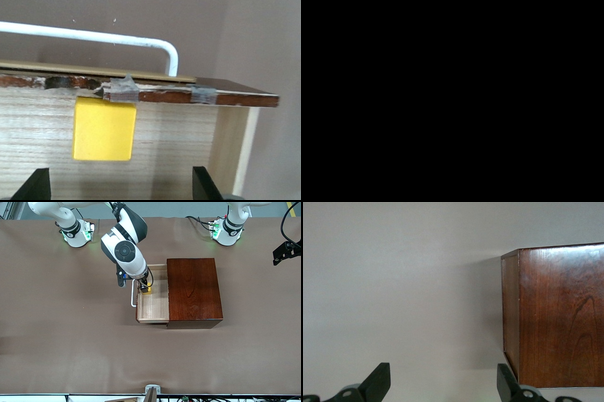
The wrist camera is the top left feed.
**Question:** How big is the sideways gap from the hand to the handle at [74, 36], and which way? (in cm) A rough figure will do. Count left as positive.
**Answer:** 4

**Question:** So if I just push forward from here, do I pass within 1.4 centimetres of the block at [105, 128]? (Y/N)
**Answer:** N

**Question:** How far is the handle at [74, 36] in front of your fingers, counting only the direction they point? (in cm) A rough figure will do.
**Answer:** 4

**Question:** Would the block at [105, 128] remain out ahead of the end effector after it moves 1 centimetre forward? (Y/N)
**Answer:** Y

